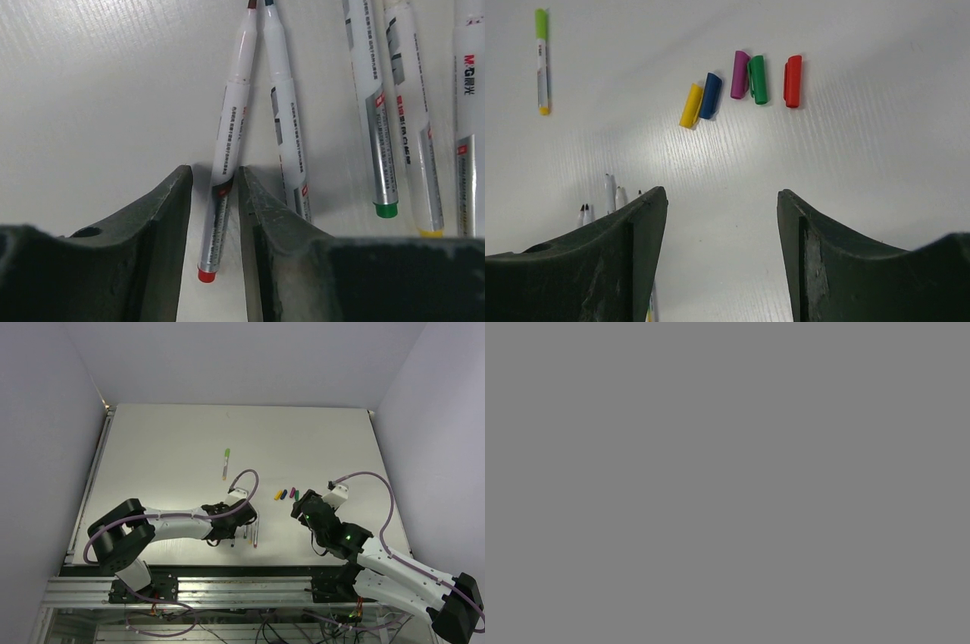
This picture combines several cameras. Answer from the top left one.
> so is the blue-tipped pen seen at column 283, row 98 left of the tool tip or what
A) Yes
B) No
B)
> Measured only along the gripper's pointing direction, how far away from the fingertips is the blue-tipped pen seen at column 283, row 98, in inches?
0.6 in.
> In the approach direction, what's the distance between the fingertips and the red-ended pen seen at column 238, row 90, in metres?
0.018 m.
